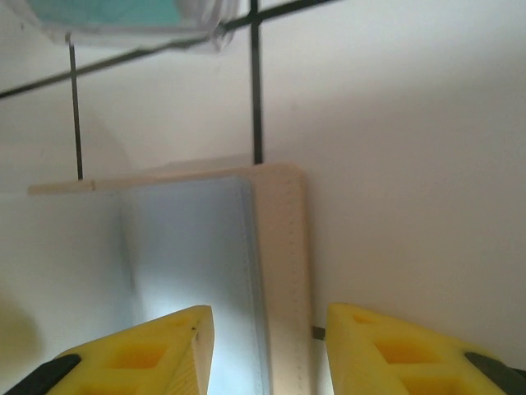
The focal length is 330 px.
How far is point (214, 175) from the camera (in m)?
0.113
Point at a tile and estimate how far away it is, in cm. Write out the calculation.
Pixel: (37, 136)
Endpoints: (32, 92), (38, 183)
Apparent span = √((38 - 32)² + (183 - 92)²) = 91 px
True span ≈ 4.8 cm
Distance from the camera = focal length × true span / apparent span = 330 × 4.8 / 91 = 17.4 cm
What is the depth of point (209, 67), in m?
0.112
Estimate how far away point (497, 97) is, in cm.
7.4
